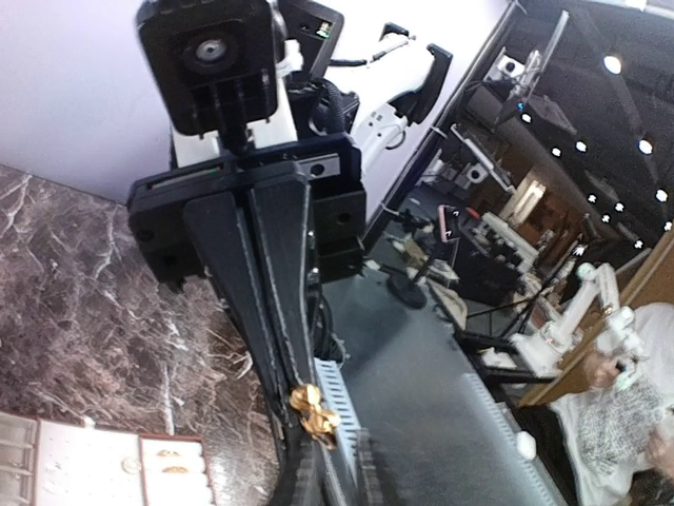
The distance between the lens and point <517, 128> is 4322mm.
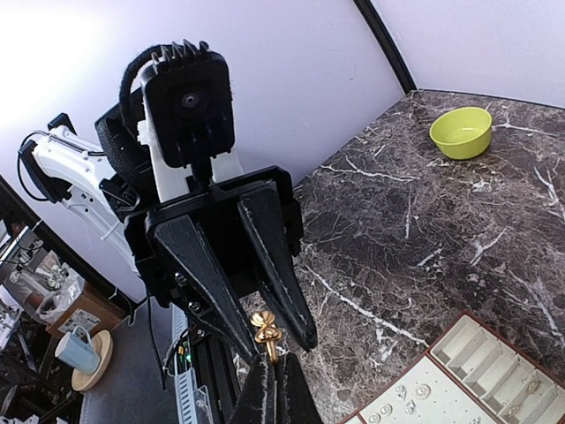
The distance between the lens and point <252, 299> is 514mm.
